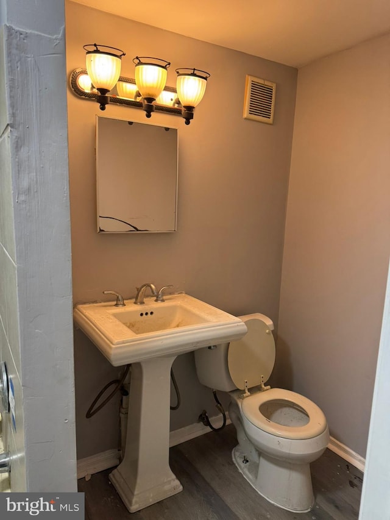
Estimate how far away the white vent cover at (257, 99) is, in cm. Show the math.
Opposite edges: (261, 79), (257, 121)
Actual size ≈ 24.9 cm
Size in pixels = √((261 − 257)² + (121 − 79)²) = 42 px
Focal length ≈ 370 px
Depth = focal length × actual size / size in pixels = 370 × 24.9 / 42 = 219.4 cm
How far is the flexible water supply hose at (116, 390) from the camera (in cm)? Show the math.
Opposite edges: (85, 415), (128, 374)
Actual size ≈ 30.3 cm
Size in pixels = √((128 − 85)² + (415 − 374)²) = 59 px
Depth = focal length × actual size / size in pixels = 370 × 30.3 / 59 = 190.0 cm
